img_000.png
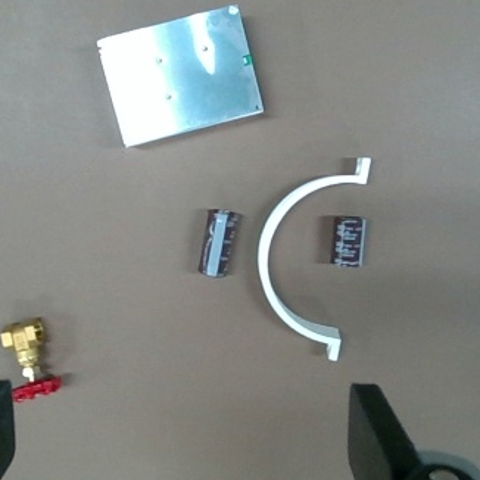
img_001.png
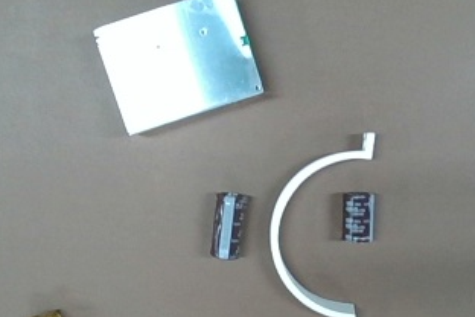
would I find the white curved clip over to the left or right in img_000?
right
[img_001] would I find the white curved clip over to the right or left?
right
